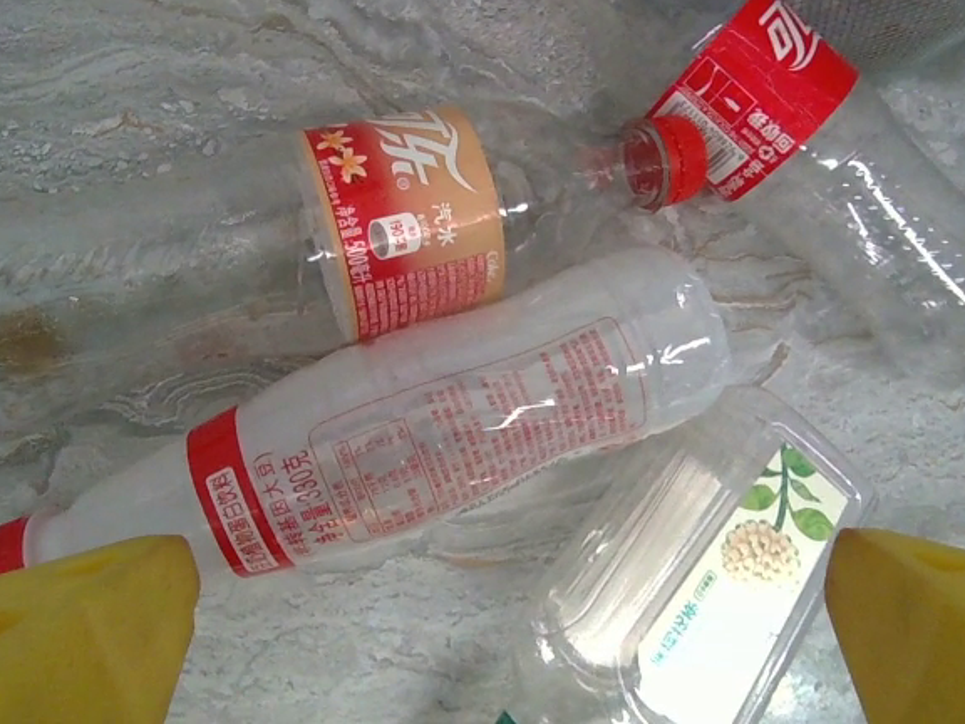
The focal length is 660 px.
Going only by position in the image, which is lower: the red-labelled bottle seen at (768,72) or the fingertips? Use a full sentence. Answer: In the image, the fingertips appear lower than the red-labelled bottle seen at (768,72).
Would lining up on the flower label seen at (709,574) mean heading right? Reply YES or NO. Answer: YES
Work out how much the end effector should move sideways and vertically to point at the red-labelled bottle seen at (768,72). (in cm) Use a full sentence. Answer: Lining the jaws up with the red-labelled bottle seen at (768,72) requires a translation of 8.3 cm right and 5.4 cm up.
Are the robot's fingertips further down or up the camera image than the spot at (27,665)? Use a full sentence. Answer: The robot's fingertips are further up in the camera image.
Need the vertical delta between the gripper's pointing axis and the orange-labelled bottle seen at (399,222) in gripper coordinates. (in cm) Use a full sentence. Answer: In the gripper's frame, the orange-labelled bottle seen at (399,222) sits relative to its pointing line, up or down, at 2.2 cm up.
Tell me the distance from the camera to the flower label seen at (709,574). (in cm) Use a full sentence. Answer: The range from the camera to the flower label seen at (709,574) is 17.0 cm.
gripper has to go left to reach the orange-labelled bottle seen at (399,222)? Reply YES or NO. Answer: YES
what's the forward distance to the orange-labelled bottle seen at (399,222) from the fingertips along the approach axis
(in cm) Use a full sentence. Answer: Along the tool axis, the orange-labelled bottle seen at (399,222) sits beyond the tool tip by 9.4 cm.
